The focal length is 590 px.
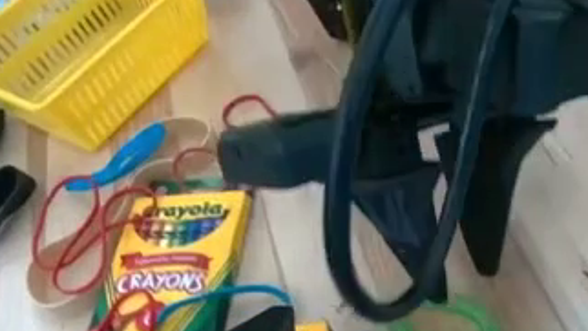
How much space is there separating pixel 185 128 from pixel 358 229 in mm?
152

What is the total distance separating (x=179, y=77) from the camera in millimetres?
466

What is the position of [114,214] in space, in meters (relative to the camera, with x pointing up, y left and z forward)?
(-0.031, 0.107, 0.383)

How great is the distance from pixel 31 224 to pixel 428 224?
0.271 meters

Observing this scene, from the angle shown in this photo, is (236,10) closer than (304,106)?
No

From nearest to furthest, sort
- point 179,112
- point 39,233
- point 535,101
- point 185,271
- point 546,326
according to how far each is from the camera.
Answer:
point 535,101
point 546,326
point 185,271
point 39,233
point 179,112

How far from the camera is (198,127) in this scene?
1.380ft

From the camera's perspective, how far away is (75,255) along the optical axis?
37.1cm

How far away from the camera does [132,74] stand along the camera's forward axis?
43.5cm

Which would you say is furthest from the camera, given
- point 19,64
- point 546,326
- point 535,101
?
point 19,64

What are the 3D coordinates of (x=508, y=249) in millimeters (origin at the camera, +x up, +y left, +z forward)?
(-44, -113, 297)

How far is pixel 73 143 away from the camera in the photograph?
0.442m

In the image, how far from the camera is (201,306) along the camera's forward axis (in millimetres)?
318

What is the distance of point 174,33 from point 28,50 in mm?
114

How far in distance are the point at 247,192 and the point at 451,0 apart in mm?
194

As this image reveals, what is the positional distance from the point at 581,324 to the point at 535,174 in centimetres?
9.5

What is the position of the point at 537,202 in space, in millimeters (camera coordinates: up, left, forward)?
(-19, -134, 310)

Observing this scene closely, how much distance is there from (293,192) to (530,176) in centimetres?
14.0

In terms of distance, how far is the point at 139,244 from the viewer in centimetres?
35.5

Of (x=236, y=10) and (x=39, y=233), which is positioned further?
(x=236, y=10)

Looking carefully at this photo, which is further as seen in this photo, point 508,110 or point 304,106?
point 304,106

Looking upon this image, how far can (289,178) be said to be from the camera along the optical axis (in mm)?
206

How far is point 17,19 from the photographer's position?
475 millimetres
